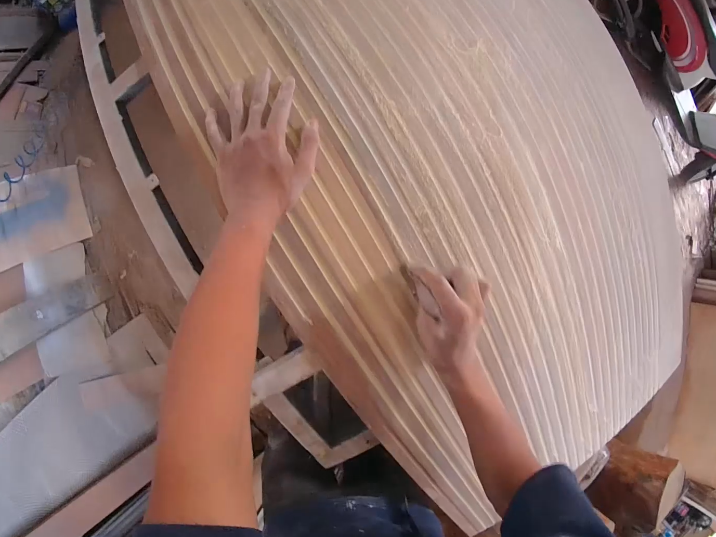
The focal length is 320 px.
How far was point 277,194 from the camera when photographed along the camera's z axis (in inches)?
12.19

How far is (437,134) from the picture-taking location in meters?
0.353

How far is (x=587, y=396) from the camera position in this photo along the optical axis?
45.9 cm

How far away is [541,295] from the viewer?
1.327 feet

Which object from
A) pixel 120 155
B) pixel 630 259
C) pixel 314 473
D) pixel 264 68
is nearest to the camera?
pixel 264 68

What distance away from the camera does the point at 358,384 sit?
0.402m

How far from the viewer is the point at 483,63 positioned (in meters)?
0.339

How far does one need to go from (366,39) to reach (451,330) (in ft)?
1.185

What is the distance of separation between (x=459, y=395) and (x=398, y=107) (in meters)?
0.347

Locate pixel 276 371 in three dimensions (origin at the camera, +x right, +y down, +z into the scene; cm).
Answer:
(-11.5, 14.4, 42.4)

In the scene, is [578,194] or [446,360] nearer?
[446,360]

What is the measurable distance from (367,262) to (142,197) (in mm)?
338

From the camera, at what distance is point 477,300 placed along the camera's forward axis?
33.0cm

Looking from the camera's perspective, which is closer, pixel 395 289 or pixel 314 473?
pixel 395 289

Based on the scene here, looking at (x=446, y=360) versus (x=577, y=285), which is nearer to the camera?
(x=446, y=360)

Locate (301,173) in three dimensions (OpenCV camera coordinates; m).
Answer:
(-0.060, -0.101, 0.324)

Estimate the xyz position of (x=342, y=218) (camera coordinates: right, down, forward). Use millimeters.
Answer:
(-18, -57, 363)

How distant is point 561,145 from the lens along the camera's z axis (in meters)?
0.367

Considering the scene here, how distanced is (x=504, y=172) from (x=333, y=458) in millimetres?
526

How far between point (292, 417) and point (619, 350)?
2.028 ft

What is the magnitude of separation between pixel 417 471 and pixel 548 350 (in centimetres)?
29.2

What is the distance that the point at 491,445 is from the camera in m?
0.312

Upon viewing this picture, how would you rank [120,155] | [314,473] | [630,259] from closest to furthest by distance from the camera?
[120,155], [630,259], [314,473]
